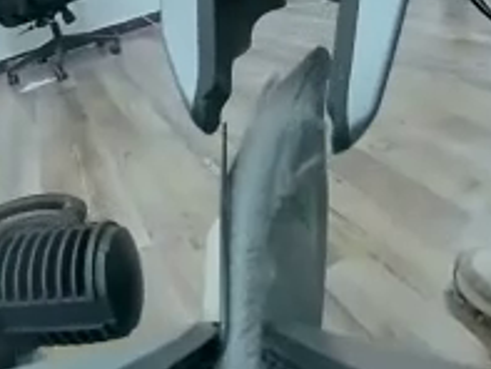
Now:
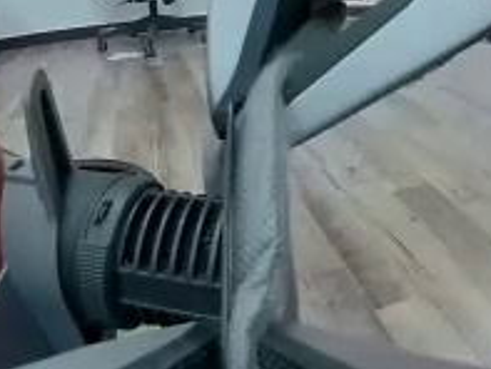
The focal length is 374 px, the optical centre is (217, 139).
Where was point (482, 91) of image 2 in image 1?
hidden
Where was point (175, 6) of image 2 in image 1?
[78, 23]
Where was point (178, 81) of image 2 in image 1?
[93, 98]
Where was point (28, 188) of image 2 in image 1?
out of view
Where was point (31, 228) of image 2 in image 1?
out of view
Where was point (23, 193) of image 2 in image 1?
out of view
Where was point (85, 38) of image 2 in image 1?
out of view
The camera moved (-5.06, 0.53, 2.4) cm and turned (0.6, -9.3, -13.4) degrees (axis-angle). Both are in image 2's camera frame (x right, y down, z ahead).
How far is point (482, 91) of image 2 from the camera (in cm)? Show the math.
Same point in image 1: hidden, so can't triangulate
Estimated depth: about 132.6 cm
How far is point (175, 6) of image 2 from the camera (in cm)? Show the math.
Same point in image 1: (78, 23)
Lens distortion: too large to triangulate
Estimated depth: about 257.0 cm
